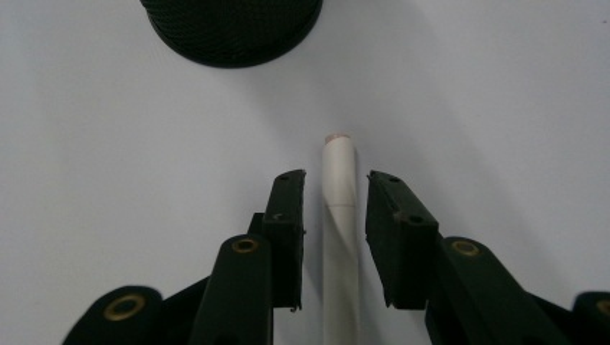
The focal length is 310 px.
Query: From this vantage point, how far off is the spot at 472,63? Tell me briefly.
Result: Depth: 142 mm.
Query: what depth is the spot at 187,278 at
Tell me briefly.
Result: The camera is 118 mm from the spot at 187,278.
Query: What's the range from the camera to the spot at 494,79? Tell me briefly.
Result: Approximately 141 mm.
Query: If you stretched a string from the spot at 220,207 straight to the spot at 586,89, how long would it be? Tell me briefly.
Result: About 169 mm.
Query: Find the distance between the spot at 479,95 and the camera. Tell me briefly.
Result: The spot at 479,95 sits about 138 mm away.
Query: What's the camera depth reading for the spot at 586,89? Tell me briefly.
Result: Its depth is about 140 mm.
